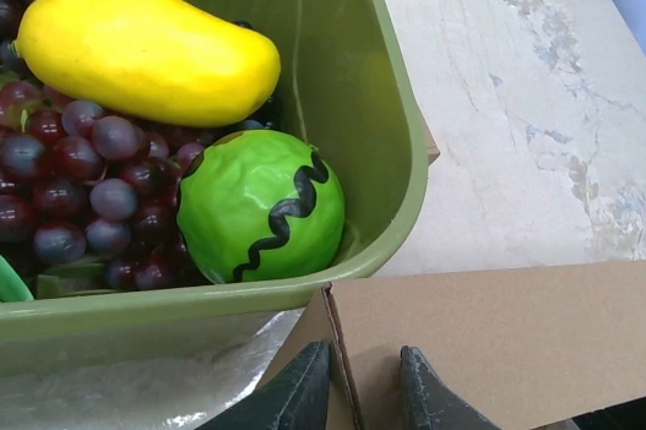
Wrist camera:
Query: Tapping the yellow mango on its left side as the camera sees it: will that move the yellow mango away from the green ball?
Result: No
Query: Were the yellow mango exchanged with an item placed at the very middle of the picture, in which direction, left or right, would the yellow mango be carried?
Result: Right
